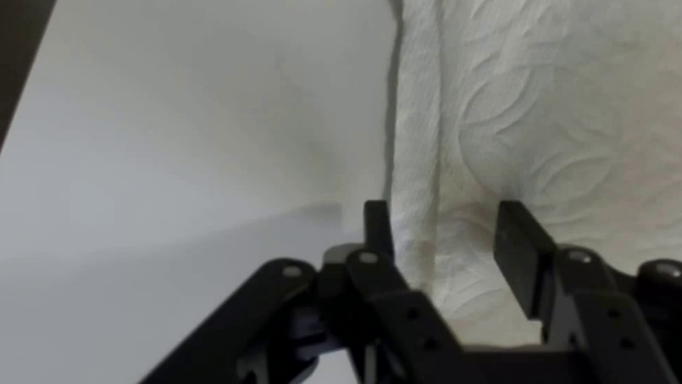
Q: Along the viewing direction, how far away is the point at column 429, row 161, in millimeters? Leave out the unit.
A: 169
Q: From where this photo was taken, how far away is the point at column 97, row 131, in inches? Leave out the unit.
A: 6.8
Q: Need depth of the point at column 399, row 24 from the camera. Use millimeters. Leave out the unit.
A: 154
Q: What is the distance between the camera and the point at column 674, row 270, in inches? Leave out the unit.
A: 4.6
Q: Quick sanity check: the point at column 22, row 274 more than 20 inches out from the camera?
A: Nope
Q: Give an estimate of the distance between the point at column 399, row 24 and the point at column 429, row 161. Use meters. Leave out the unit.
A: 0.045
